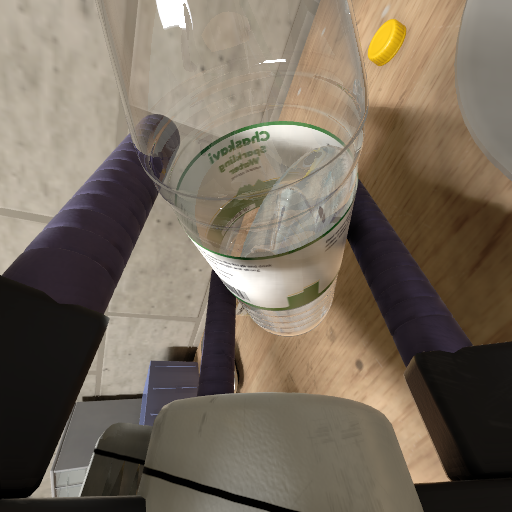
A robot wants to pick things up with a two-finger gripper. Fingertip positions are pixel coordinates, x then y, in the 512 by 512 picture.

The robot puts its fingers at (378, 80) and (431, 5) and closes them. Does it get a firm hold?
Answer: No

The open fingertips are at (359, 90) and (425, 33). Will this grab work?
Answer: No

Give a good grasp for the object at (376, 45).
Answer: [[367, 76], [414, 7]]

